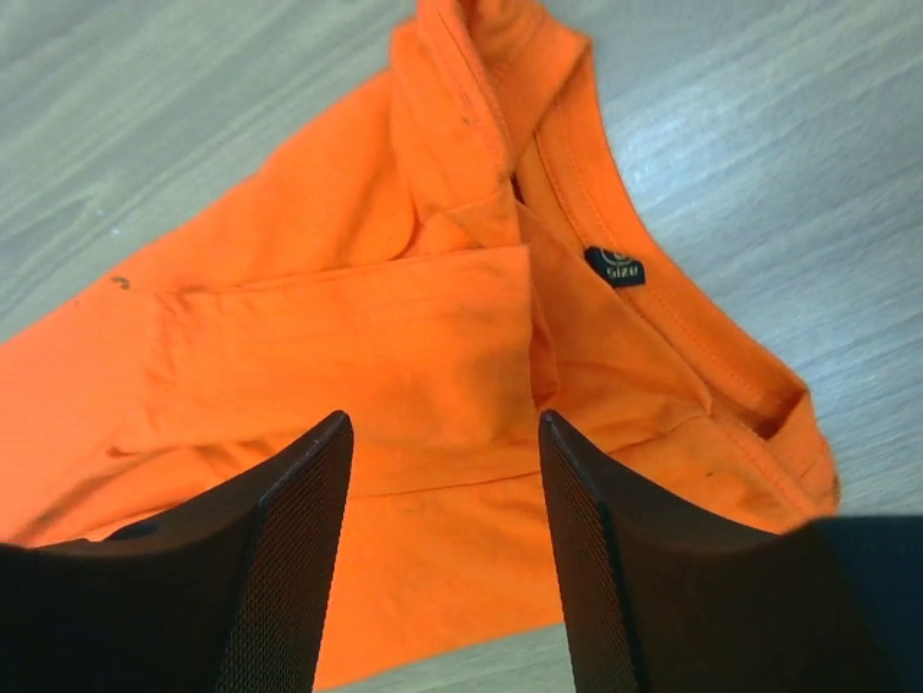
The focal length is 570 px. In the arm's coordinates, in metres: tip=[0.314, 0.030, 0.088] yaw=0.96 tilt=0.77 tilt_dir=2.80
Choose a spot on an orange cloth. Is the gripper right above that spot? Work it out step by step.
Orange cloth: pixel (372, 277)
Going straight down, the gripper lands at: (480, 390)
Offset right in the picture ≈ -0.043 m
Offset up in the picture ≈ 0.038 m
Picture right, in the arm's axes = (cos(yaw), sin(yaw)) = (cos(0.96), sin(0.96)) = (0.574, 0.819)
Picture up, in the arm's axes = (-sin(yaw), cos(yaw)) = (-0.819, 0.574)
Move = offset right * picture right + offset up * picture up = -0.043 * (0.574, 0.819) + 0.038 * (-0.819, 0.574) = (-0.056, -0.013) m
Target = tip + move = (0.314, 0.030) + (-0.056, -0.013) = (0.258, 0.017) m
Length of the move = sqrt((-0.056)^2 + (-0.013)^2) = 0.057 m
Lined up (within 0.02 m)? 0.057 >= 0.02, so no
